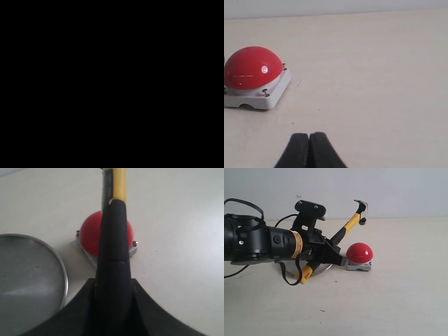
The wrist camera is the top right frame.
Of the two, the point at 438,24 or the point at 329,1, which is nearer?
the point at 438,24

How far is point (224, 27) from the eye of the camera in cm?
70.6

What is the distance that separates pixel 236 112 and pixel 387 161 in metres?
0.23

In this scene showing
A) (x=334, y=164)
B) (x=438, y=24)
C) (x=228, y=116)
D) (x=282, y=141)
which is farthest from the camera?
(x=438, y=24)

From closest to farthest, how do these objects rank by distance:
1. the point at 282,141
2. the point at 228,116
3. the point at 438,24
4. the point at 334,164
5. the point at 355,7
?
the point at 334,164, the point at 282,141, the point at 228,116, the point at 438,24, the point at 355,7

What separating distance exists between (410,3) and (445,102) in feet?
1.08

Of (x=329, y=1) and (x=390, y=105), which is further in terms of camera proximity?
(x=329, y=1)

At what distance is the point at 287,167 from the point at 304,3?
0.65 m

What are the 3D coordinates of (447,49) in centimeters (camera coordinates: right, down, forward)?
(18.6, -5.9, 51.4)

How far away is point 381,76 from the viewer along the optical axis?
1.528 ft

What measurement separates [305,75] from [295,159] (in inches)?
15.64

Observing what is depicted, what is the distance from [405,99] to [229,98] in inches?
9.84

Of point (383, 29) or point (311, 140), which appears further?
point (383, 29)

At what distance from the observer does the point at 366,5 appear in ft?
2.23

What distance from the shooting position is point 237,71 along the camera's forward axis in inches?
15.47

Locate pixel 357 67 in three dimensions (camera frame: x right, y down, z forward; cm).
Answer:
(3.6, -2.8, 49.5)

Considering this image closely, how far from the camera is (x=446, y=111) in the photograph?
1.275 ft

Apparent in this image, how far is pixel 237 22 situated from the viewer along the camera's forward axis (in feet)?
2.38

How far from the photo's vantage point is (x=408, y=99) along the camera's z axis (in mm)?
414

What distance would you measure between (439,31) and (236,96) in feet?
1.29

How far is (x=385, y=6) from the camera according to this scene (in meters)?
0.67

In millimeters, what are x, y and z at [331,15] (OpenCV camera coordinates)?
(-11, -165, 695)

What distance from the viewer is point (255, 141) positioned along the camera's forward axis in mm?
370
